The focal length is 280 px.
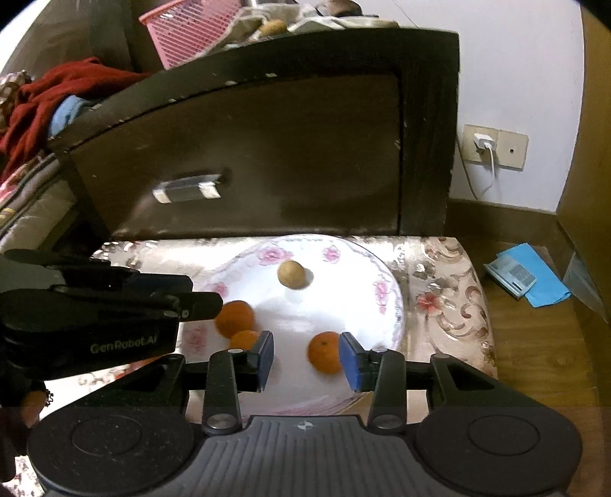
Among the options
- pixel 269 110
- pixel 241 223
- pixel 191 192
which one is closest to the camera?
pixel 269 110

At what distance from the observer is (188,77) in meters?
0.200

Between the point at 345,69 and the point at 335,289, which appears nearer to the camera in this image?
the point at 345,69

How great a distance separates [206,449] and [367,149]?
0.791 feet

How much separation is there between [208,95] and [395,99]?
0.167m

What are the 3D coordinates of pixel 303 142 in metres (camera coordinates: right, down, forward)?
(-0.003, -0.113, 0.237)

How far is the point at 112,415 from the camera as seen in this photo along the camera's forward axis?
49mm

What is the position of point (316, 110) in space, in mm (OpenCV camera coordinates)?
(8, -133, 212)

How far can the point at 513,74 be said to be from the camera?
0.378 metres

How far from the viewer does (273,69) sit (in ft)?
0.618

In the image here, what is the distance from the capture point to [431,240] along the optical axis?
0.269 meters

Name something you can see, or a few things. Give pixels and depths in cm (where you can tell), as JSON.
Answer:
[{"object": "pink basket", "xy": [186, 31]}, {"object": "small brown-green fruit", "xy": [291, 274], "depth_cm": 25.3}, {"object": "white floral plate", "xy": [386, 290], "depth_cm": 21.7}]

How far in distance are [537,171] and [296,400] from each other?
0.745m

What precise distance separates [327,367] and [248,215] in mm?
195

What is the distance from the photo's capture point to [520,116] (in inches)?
17.18

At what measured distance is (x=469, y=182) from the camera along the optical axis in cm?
58.7

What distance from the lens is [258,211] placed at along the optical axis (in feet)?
1.000

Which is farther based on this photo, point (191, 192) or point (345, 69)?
point (191, 192)
